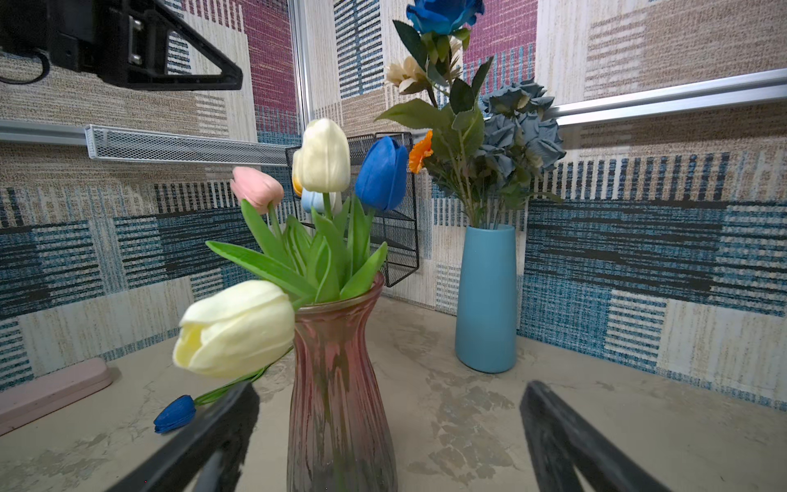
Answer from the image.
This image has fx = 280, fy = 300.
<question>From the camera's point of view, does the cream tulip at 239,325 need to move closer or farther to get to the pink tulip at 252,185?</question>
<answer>farther</answer>
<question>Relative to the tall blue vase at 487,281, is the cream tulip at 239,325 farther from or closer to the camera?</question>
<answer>closer</answer>
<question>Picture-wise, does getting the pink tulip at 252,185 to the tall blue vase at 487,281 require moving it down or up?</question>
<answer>down</answer>
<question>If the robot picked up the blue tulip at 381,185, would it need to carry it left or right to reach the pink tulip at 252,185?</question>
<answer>left</answer>
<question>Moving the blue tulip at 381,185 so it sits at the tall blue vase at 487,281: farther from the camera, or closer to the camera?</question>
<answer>farther</answer>
